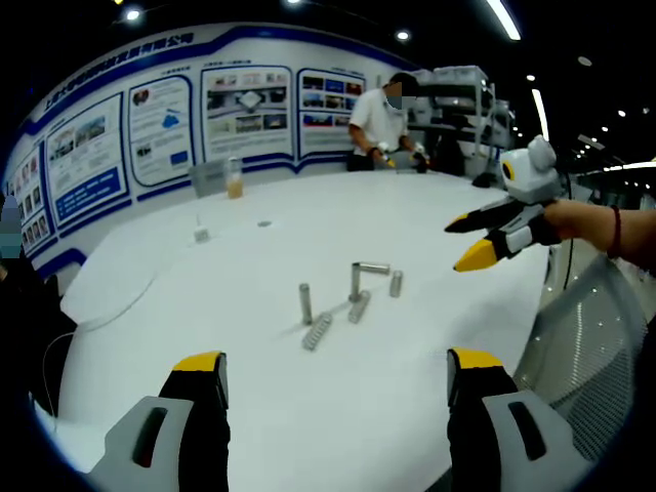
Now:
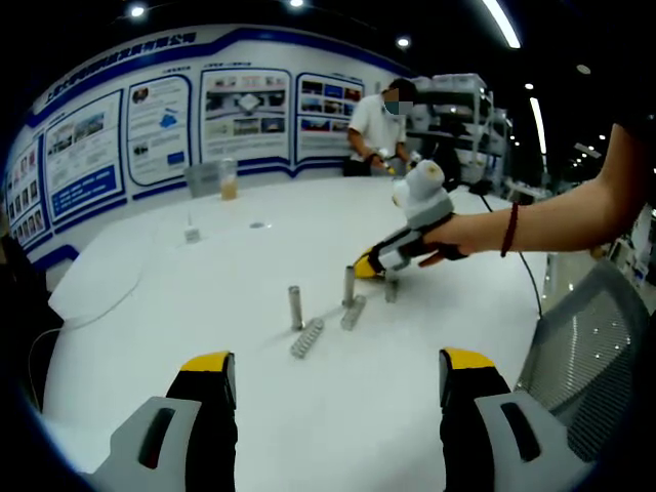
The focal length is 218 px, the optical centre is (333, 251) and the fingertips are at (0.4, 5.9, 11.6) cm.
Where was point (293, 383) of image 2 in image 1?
[304, 374]
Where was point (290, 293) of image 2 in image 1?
[300, 290]
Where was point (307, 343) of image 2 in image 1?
[317, 336]
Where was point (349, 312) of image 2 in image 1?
[355, 306]
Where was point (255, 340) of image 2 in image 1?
[265, 335]
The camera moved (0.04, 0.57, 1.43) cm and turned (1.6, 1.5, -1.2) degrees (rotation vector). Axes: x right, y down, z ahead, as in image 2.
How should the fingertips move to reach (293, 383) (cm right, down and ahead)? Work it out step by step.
In image 1: (304, 374)
Lens distortion: too large to triangulate
Depth ≈ 17.8 cm
Right of the camera ≈ -3.8 cm
Down from the camera ≈ 12.7 cm
Offset = (right, down, depth) − fingertips = (-3.8, 12.7, 17.8) − (0.4, 5.9, 11.6) = (-4.2, 6.8, 6.2) cm
Between the fingers? no
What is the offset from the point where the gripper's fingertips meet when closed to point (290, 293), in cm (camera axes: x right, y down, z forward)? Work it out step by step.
In image 1: (300, 290)
Lens distortion: small
Without the rotation = (300, 290) rotated by (-1.6, -1.5, 1.2) degrees = (293, 296)
Parallax in x = 293 − 290 = 3 px, too small to triangulate
Depth ≈ 21.7 cm
Right of the camera ≈ -4.3 cm
Down from the camera ≈ 4.4 cm
Offset = (right, down, depth) − fingertips = (-4.3, 4.4, 21.7) − (0.4, 5.9, 11.6) = (-4.7, -1.5, 10.1) cm
Between the fingers? no
